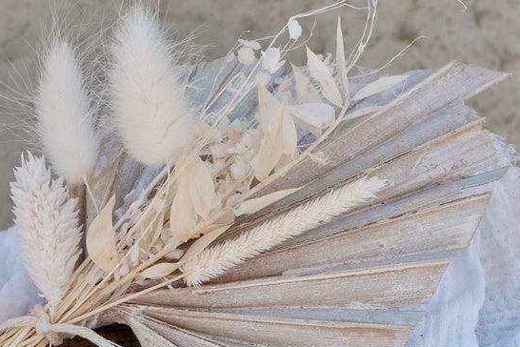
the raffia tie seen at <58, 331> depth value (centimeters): 41.1
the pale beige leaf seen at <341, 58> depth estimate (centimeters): 39.8
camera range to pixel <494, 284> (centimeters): 46.8
